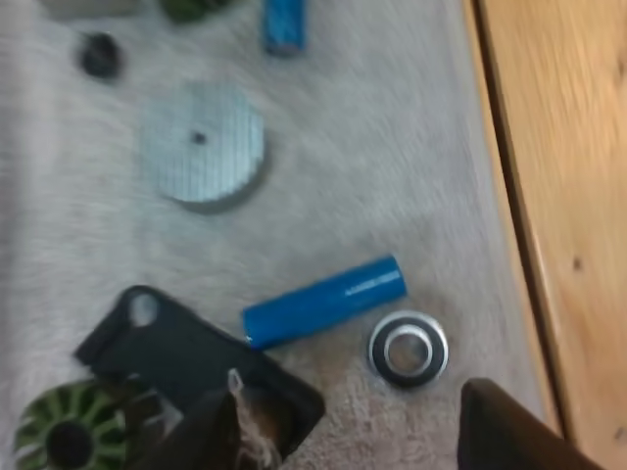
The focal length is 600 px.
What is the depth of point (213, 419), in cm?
9.2
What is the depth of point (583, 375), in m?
0.227
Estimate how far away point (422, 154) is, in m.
0.243
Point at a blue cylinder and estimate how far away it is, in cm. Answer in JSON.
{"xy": [306, 310], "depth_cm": 22.0}
